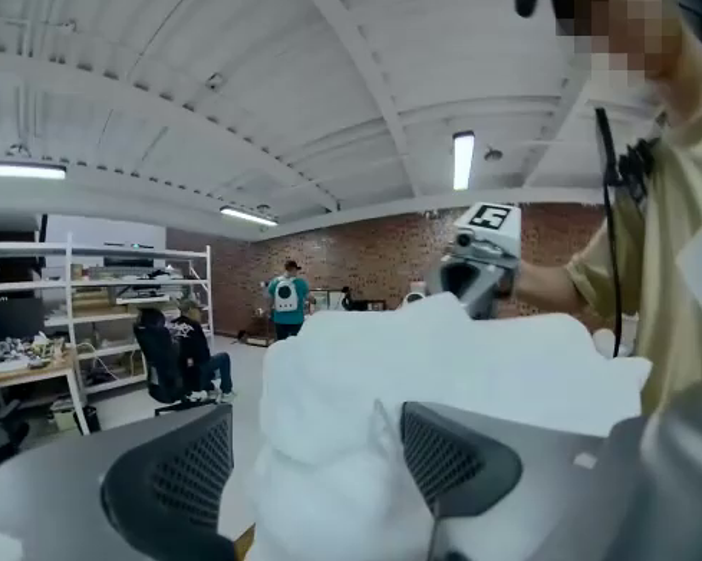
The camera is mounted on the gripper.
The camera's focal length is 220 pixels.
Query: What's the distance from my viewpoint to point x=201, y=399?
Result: ~1489 mm
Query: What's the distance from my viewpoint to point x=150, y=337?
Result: ~1082 mm
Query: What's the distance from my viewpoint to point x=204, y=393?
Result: ~1563 mm
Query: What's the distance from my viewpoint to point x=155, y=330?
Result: ~1097 mm
